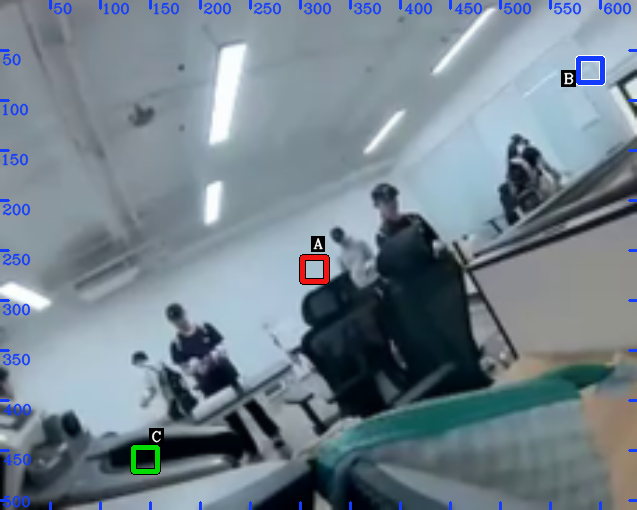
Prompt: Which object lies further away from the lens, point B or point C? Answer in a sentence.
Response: Looking at point B and point C, the one further back is point B.

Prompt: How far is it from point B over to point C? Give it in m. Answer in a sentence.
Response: The actual distance between point B and point C is close to 5.73 m.

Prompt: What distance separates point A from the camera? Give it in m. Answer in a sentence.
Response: The range from the camera to point A is 6.18 m.

